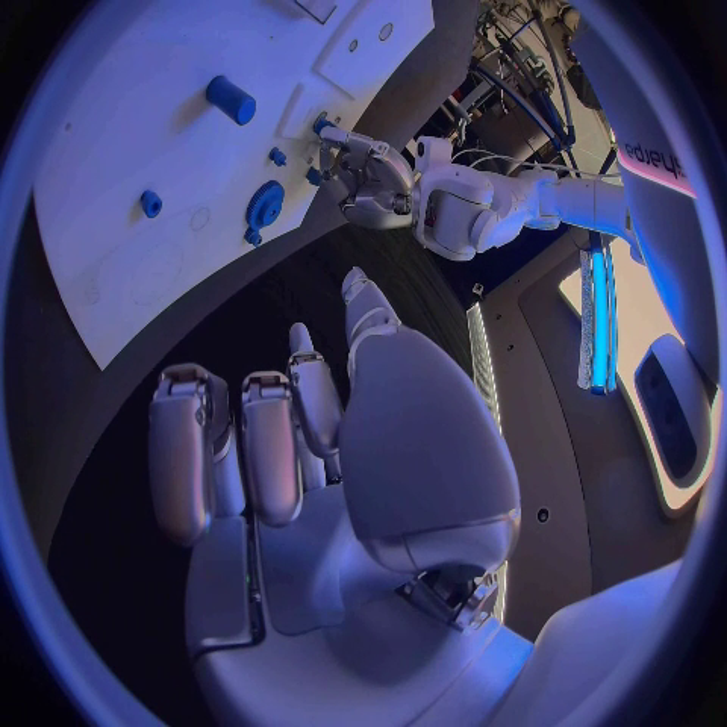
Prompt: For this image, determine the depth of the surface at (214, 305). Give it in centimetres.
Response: About 30.1 centimetres.

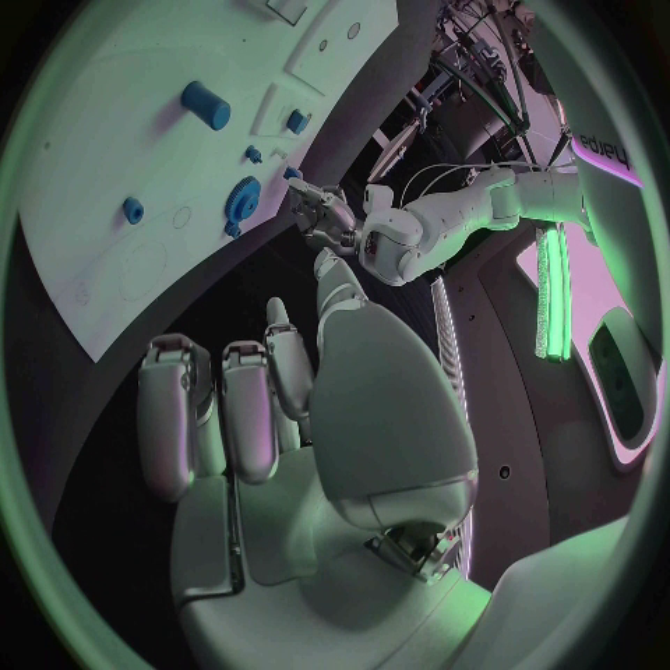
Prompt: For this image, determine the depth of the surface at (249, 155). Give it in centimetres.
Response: About 17.1 centimetres.

